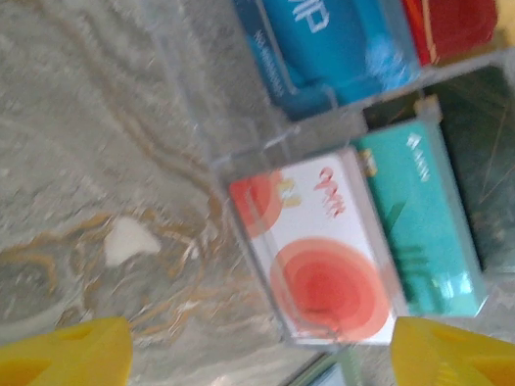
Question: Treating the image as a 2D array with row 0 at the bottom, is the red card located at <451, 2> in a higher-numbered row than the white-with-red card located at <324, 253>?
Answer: Yes.

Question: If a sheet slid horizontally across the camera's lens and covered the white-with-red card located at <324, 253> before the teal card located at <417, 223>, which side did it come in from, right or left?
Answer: Left.

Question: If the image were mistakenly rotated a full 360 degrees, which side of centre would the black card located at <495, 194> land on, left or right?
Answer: Right.

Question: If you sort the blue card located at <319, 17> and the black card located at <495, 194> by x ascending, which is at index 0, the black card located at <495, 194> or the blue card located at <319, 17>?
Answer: The blue card.

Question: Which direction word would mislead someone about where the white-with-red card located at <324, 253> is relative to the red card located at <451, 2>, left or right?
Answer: Right.

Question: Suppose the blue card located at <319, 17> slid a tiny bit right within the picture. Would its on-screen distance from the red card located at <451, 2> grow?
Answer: No.

